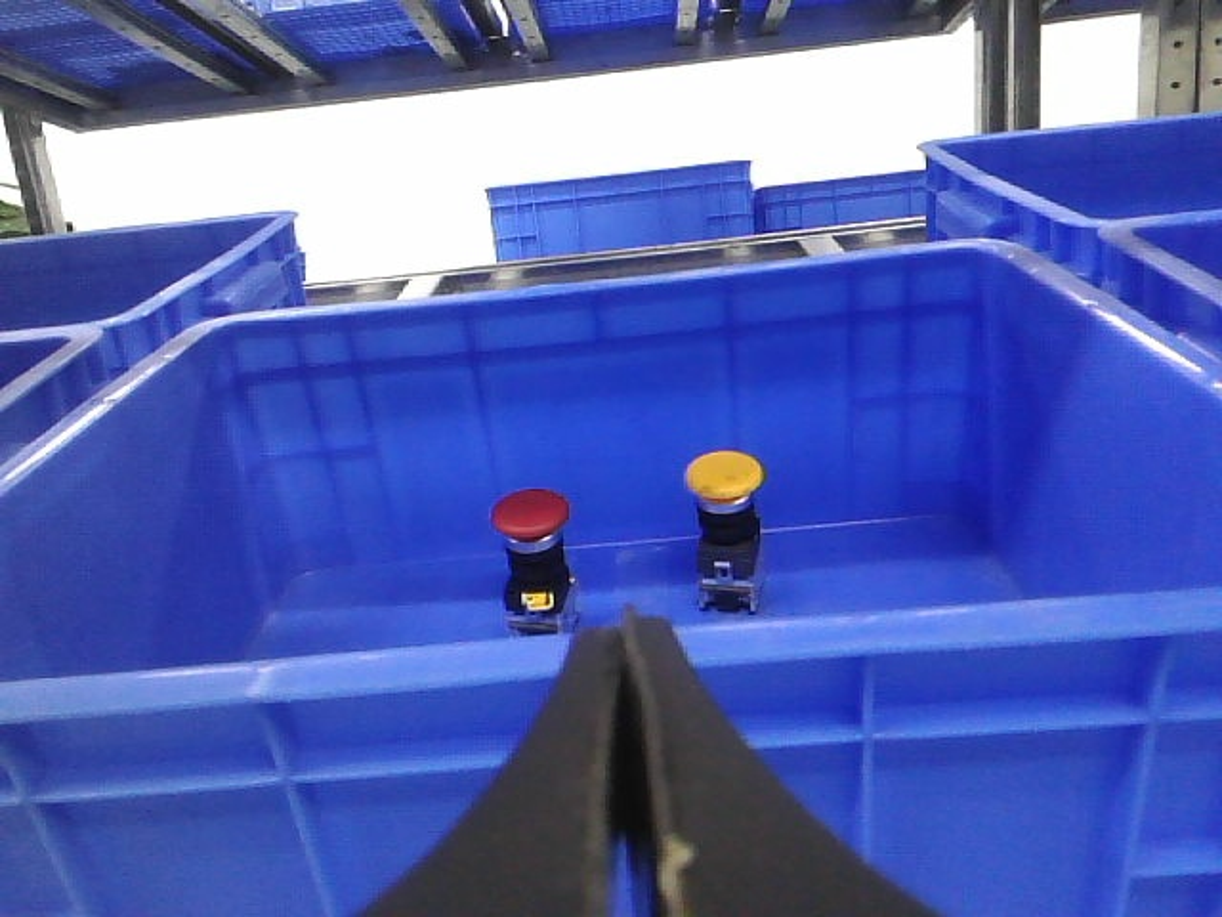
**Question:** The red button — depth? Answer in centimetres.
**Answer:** 46

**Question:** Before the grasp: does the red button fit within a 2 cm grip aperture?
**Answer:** No

